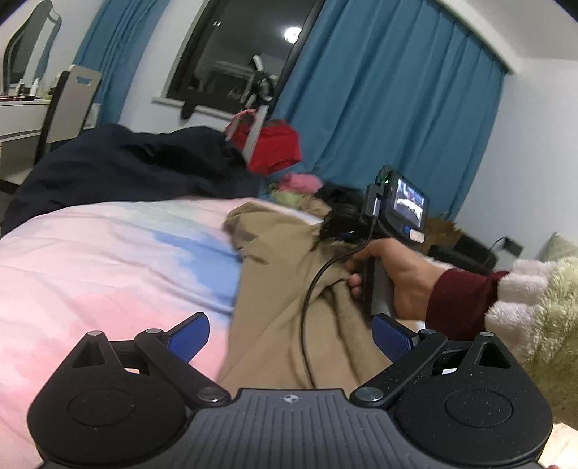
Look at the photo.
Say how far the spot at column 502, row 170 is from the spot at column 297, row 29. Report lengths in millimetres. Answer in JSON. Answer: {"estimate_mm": 1992}
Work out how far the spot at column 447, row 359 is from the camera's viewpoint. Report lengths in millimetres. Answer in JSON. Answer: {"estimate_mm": 81}
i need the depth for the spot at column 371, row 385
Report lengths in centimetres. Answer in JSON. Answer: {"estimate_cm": 6.4}
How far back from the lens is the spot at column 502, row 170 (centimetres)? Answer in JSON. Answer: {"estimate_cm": 166.8}
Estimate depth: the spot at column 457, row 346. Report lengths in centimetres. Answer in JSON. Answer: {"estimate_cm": 8.3}
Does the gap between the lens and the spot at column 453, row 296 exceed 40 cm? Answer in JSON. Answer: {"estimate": false}
